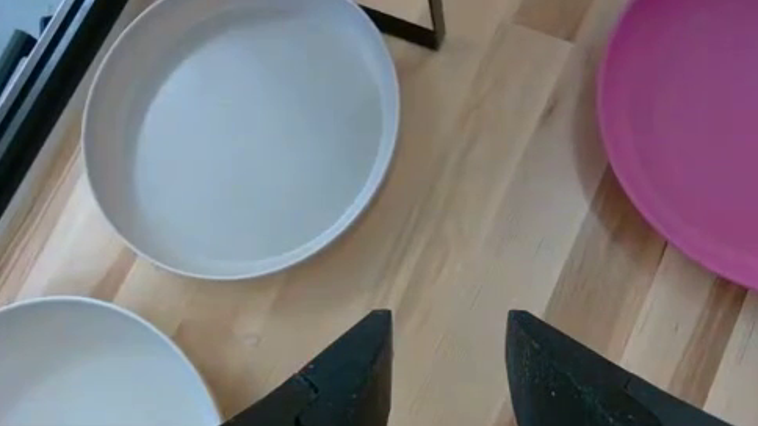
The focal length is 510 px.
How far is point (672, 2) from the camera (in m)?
0.28
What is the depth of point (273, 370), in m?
0.28
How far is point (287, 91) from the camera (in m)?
0.31
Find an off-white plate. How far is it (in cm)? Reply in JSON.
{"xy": [241, 118], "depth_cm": 30.6}
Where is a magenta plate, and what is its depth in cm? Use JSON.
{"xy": [754, 79], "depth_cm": 27.3}
